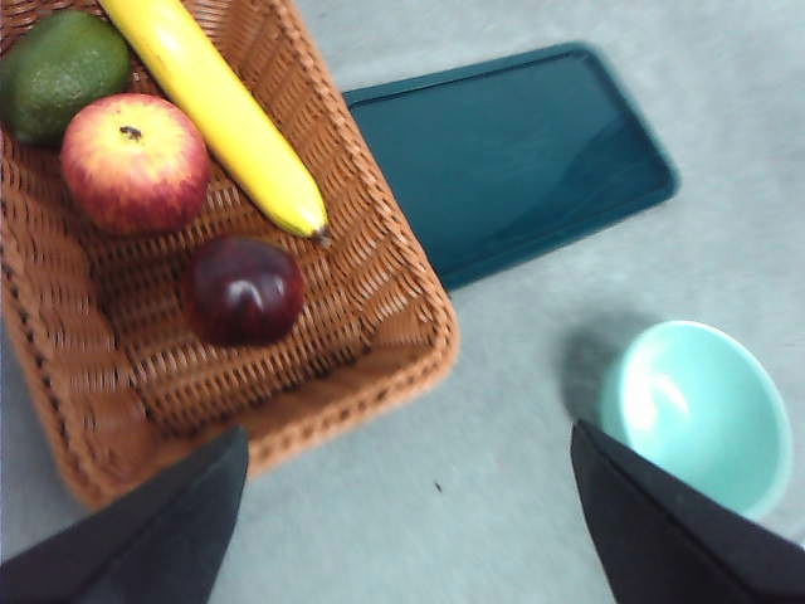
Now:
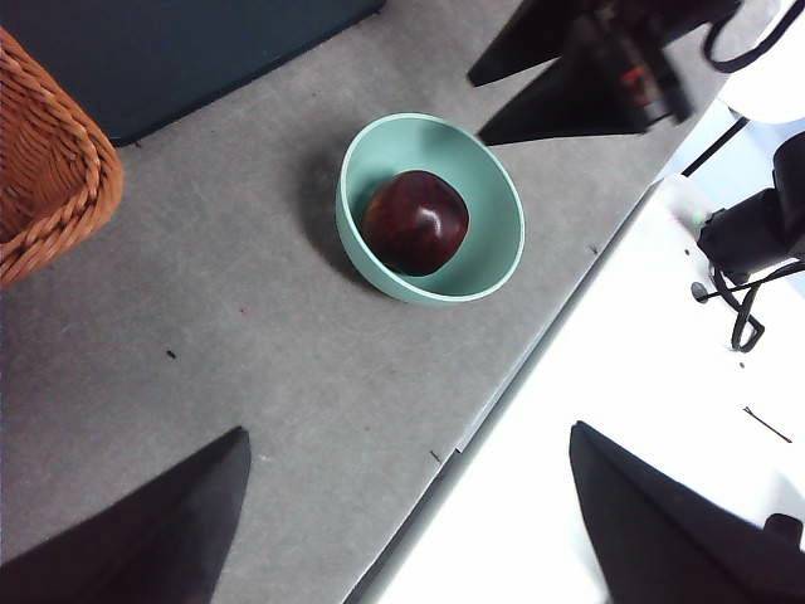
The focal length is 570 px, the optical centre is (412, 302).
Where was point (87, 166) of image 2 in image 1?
[435, 332]
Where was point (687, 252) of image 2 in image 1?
out of view
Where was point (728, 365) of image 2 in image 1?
out of view
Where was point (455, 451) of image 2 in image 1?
out of view
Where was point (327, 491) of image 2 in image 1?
out of view
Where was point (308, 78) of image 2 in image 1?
[591, 258]
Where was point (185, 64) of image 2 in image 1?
[497, 235]
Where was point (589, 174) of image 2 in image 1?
out of view
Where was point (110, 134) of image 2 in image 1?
hidden
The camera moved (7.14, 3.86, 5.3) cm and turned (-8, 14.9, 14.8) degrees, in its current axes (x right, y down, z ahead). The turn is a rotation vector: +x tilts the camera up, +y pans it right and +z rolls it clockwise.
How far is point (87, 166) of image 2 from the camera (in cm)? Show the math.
Same point in image 1: (435, 332)
Lens distortion: small
Without the rotation = (435, 332) rotated by (8, -14.9, -14.8) degrees = (283, 265)
Disparity in x = 283 - 87 = 196 px
Pixels from centre = 283 - 412 = -129 px
Depth = (focal length * move right - pixels from centre * move ahead) / disparity = (570 * 7.14 - (-129) * 5.3) / 196 = (4069.8 - (-683.7)) / 196 = 4753.5 / 196 = 24.3 cm
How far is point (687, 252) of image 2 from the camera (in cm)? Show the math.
Same point in image 1: out of view, so can't triangulate
Estimated depth: about 50.3 cm
